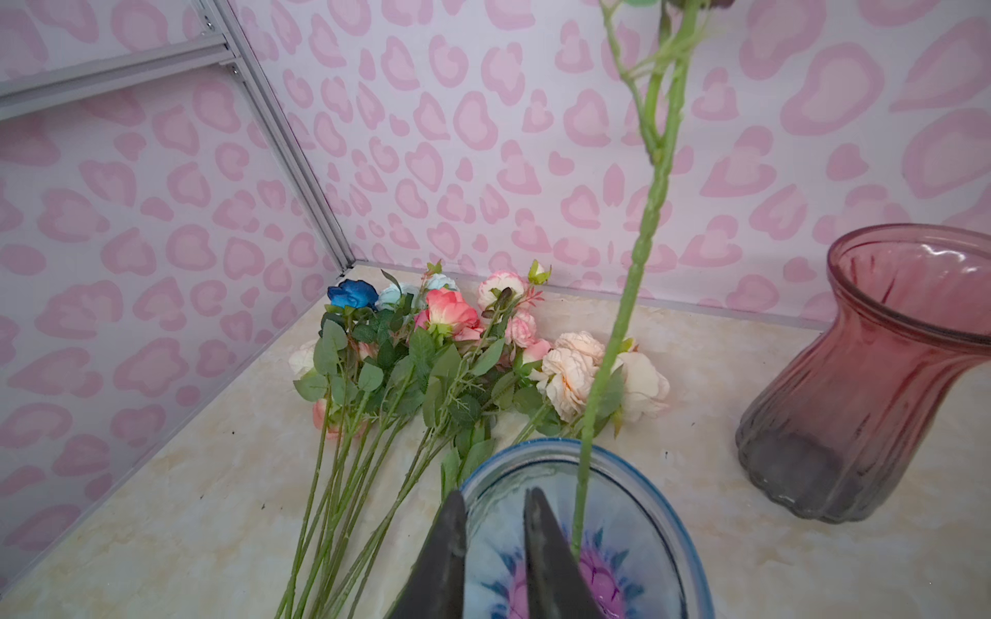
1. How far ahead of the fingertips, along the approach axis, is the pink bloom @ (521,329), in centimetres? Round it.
31 cm.
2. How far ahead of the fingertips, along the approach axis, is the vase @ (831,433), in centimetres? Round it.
12 cm.
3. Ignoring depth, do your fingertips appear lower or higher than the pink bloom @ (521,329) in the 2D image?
Lower.
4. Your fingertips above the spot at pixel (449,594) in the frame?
Yes.
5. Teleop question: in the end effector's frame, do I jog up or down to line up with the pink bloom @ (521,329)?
Down.
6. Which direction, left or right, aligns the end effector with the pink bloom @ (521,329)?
Right.
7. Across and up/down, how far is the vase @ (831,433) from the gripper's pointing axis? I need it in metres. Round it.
Right 0.25 m, down 0.10 m.
